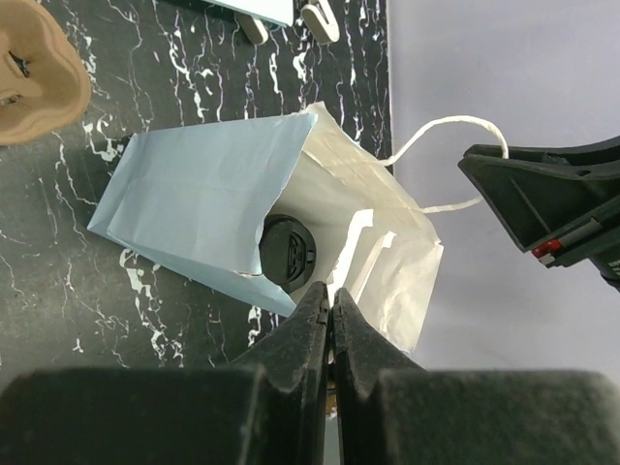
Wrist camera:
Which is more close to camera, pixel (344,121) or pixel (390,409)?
pixel (390,409)
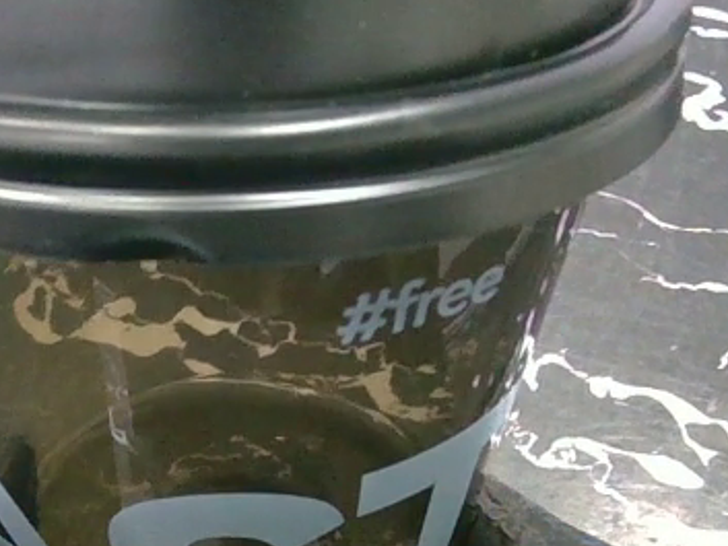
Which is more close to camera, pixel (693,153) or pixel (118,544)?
pixel (118,544)
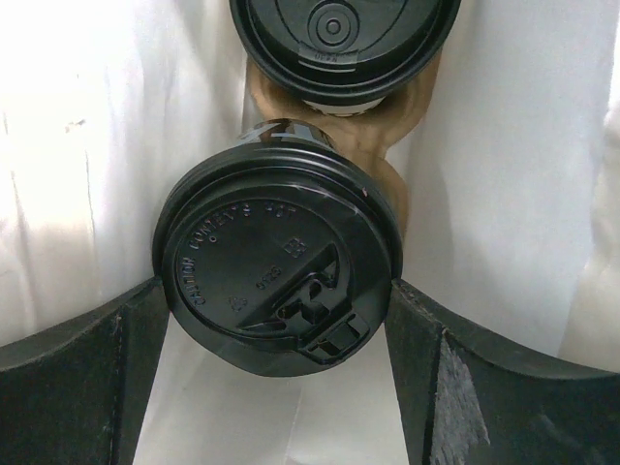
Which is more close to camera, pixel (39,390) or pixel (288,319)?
pixel (39,390)
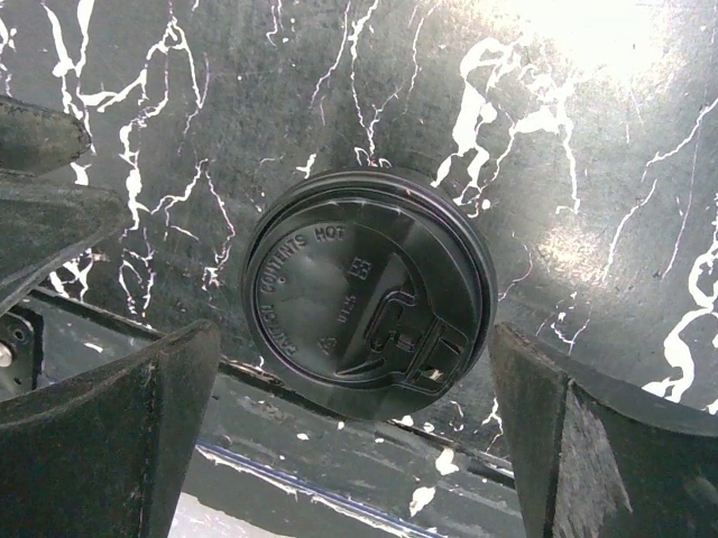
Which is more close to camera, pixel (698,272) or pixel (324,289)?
pixel (324,289)
